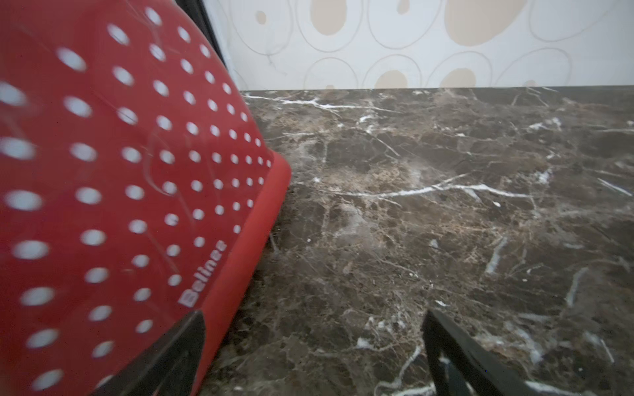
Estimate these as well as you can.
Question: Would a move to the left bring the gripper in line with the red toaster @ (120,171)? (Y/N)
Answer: Y

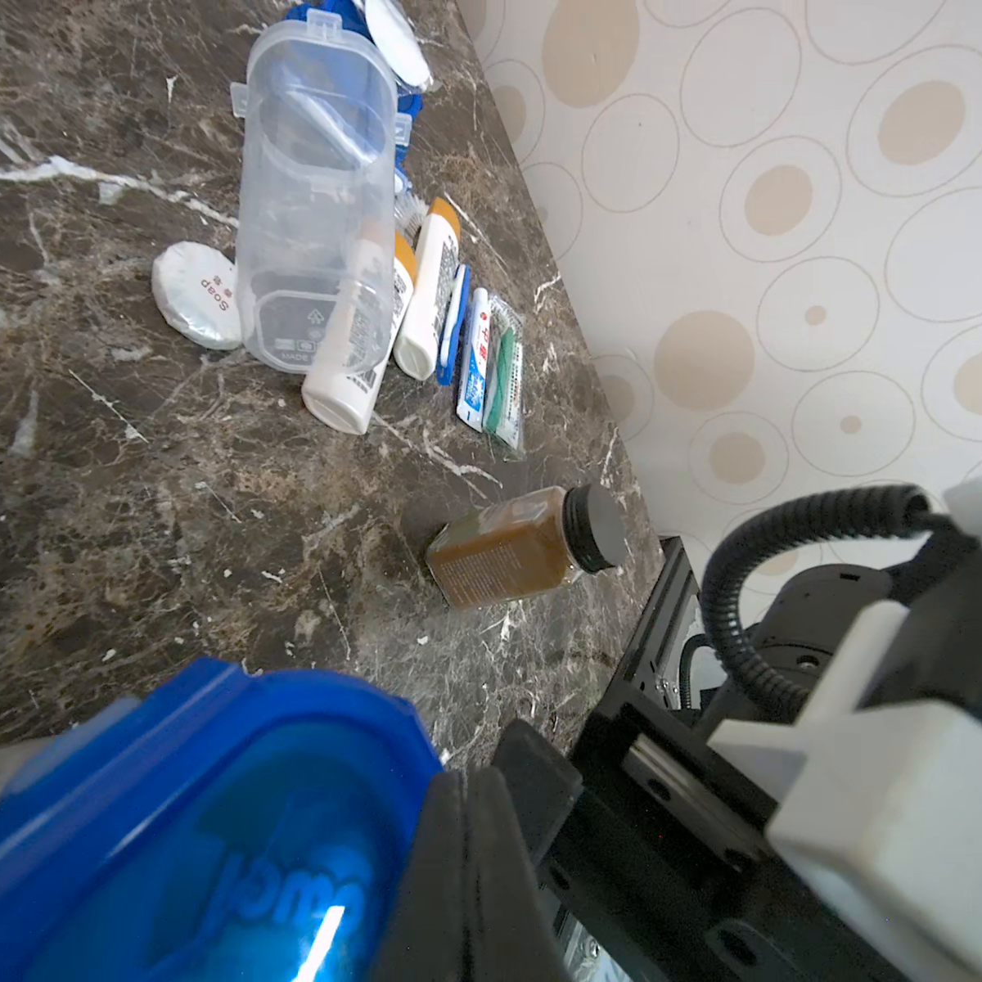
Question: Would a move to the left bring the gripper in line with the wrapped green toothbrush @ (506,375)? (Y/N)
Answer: N

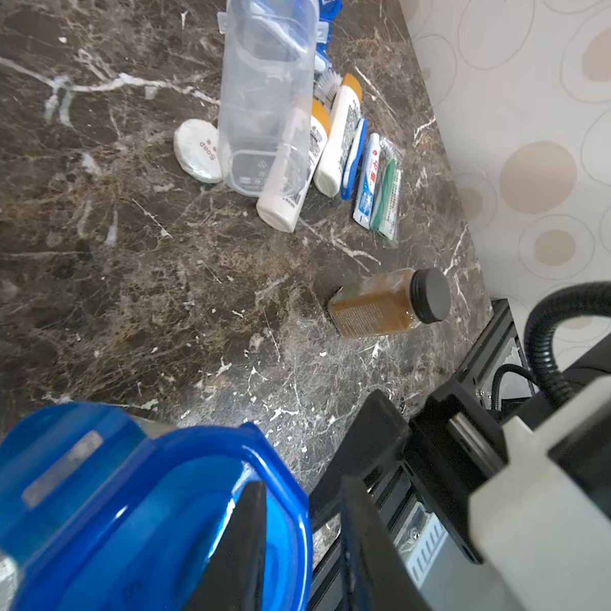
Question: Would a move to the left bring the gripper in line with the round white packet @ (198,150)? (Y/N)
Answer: Y

